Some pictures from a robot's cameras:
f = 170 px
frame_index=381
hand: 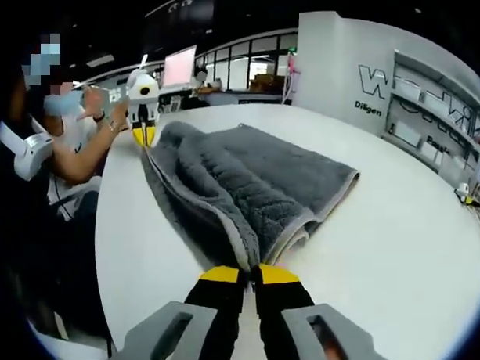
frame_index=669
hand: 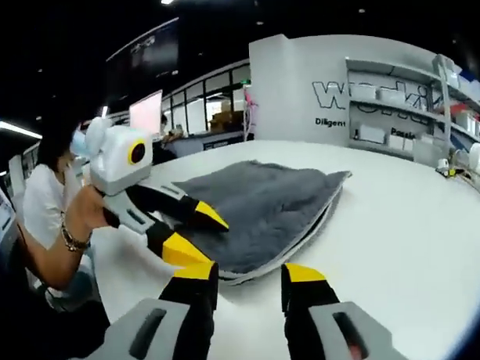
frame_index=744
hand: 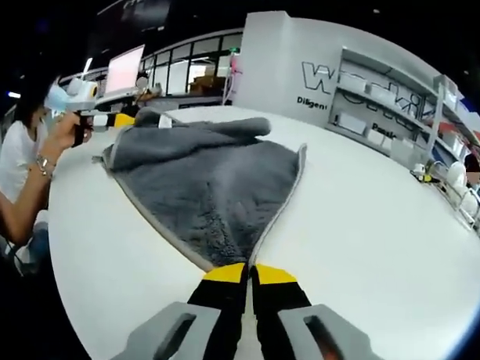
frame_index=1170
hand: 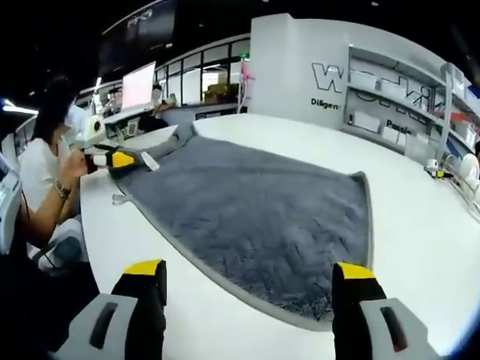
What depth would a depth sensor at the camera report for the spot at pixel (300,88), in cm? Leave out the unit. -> 229.8
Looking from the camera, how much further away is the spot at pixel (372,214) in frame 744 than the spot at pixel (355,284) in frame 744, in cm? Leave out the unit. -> 9.5
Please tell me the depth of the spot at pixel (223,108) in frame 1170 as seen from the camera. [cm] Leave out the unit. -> 263.0
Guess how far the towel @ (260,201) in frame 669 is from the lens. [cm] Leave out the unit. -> 24.1
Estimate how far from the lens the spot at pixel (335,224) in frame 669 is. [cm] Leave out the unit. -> 20.9
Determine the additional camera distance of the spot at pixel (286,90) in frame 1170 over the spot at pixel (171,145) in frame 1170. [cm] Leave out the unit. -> 194.5
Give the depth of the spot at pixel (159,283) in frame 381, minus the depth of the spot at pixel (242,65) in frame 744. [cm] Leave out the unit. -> -229.3
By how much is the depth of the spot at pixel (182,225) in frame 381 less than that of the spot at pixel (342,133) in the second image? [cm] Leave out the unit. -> 202.0
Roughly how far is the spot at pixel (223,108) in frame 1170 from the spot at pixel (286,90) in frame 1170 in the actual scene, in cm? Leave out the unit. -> 111.7
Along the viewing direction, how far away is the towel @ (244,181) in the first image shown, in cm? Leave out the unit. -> 18.7
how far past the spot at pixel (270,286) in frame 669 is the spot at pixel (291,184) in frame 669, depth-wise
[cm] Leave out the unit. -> 15.2
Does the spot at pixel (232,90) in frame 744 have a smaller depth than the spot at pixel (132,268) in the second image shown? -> No.
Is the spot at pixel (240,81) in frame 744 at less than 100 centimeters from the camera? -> No.
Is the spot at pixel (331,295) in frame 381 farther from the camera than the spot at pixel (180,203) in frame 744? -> No.
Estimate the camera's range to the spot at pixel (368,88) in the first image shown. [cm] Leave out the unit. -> 164.3
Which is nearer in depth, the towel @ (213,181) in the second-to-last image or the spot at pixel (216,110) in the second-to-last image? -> towel @ (213,181) in the second-to-last image
